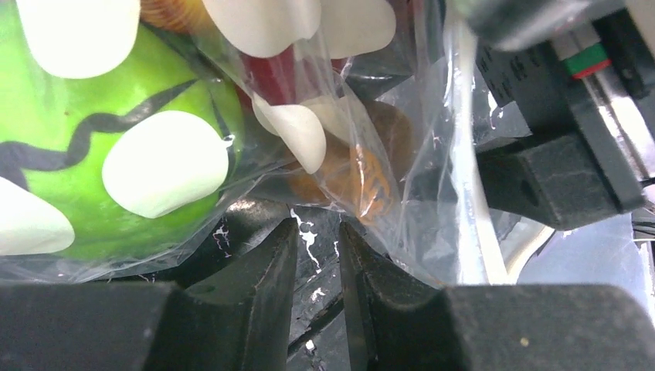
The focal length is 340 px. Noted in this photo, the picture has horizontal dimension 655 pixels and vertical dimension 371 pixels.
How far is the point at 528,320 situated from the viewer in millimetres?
31

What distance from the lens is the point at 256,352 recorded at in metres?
0.07

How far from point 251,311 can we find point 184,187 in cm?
4.5

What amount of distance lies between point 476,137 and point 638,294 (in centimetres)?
59.7

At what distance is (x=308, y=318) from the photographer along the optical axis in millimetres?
209

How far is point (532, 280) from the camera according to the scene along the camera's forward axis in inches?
14.67

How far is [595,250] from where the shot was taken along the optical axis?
0.49m

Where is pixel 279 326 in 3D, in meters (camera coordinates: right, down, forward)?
(-0.012, 0.040, 0.098)

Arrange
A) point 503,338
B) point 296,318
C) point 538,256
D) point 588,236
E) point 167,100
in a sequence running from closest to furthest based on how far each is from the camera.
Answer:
point 503,338
point 167,100
point 296,318
point 538,256
point 588,236

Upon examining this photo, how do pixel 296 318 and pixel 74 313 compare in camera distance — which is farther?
pixel 296 318

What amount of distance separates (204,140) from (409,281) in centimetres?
6.4

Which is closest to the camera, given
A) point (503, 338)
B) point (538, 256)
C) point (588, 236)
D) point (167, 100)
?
point (503, 338)

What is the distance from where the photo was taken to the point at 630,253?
59.2 cm

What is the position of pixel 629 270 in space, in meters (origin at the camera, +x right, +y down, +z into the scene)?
(0.545, 0.144, 0.583)

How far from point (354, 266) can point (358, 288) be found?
0.01 metres

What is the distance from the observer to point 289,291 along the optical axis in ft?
0.41

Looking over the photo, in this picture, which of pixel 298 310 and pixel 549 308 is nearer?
pixel 549 308

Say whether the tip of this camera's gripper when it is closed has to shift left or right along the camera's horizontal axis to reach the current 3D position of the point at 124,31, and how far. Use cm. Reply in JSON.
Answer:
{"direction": "left", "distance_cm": 4.1}

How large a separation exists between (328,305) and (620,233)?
1.983 ft

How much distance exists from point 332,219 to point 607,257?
54.6 centimetres

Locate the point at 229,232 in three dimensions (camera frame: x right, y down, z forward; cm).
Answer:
(-4.8, 2.3, 17.4)

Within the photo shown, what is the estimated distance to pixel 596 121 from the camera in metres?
0.07

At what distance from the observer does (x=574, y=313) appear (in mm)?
32

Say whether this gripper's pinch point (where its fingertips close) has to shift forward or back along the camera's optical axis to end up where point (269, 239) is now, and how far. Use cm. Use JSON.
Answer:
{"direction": "back", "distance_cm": 3.4}

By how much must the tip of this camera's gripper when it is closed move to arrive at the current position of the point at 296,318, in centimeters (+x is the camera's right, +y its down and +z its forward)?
(-1.3, 6.2, 5.5)

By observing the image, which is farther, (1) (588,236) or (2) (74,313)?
(1) (588,236)

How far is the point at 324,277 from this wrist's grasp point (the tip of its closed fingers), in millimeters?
76
